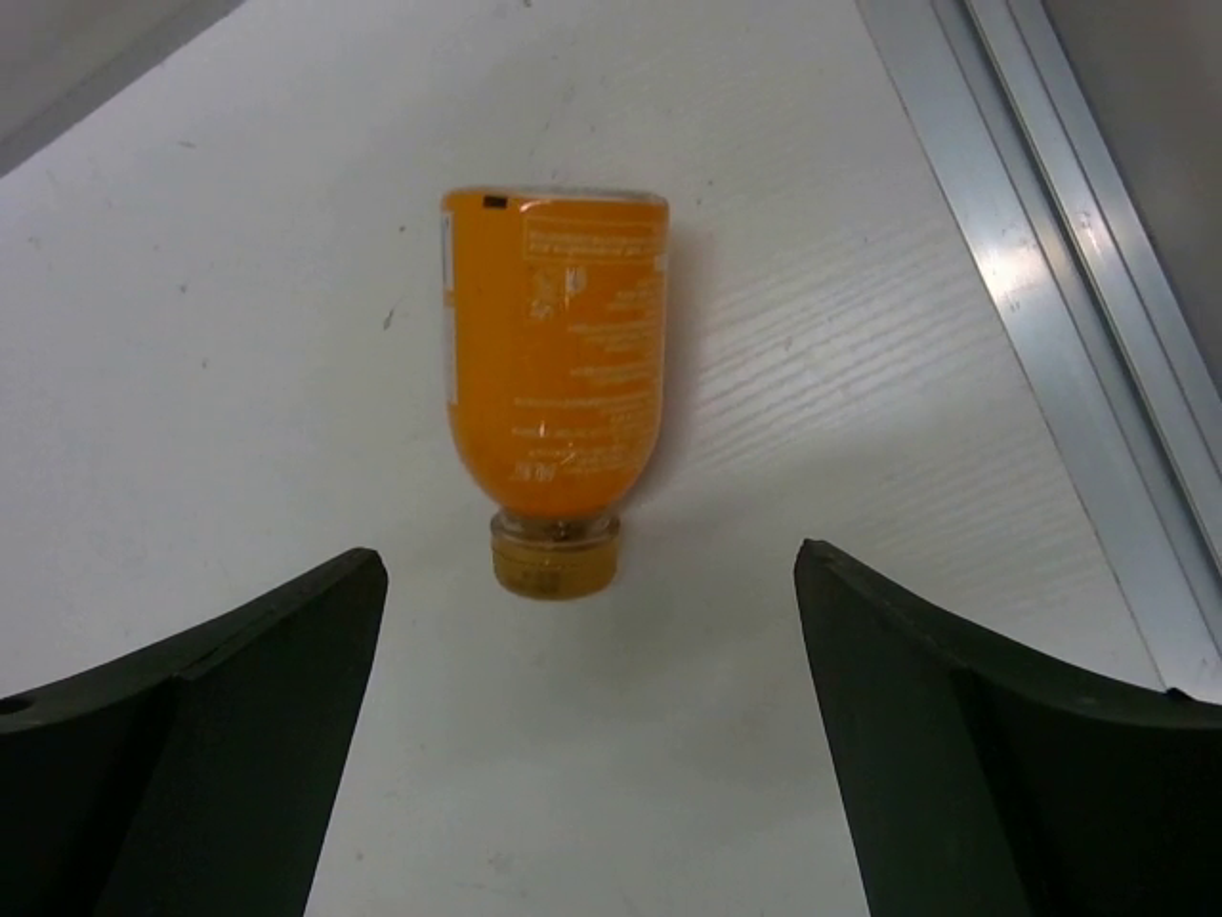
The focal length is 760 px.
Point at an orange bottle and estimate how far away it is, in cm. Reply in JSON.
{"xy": [554, 272], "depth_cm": 18.7}
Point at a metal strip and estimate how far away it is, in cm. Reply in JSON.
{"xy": [1016, 256], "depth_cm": 22.6}
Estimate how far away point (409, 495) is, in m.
0.28
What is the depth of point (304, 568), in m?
0.30
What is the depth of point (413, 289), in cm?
27.8
